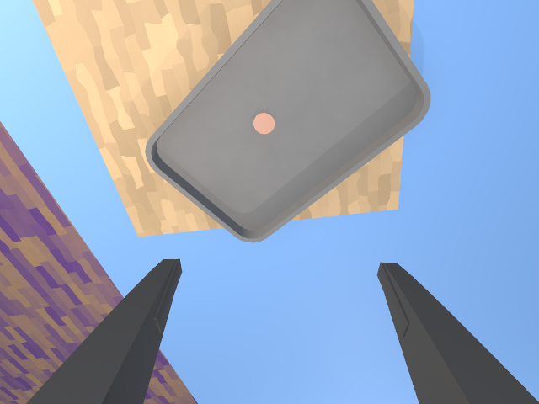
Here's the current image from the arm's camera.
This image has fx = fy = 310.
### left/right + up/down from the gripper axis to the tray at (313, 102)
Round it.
0.04 m right and 0.03 m up

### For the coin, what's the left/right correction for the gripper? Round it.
0.01 m left

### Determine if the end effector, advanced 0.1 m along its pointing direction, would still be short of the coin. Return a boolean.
true

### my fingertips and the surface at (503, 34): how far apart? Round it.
0.29 m

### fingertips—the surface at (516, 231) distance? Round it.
0.36 m

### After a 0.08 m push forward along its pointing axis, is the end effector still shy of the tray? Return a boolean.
true

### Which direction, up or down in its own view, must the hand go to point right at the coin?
up

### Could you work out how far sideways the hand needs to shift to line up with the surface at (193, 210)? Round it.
0.10 m left

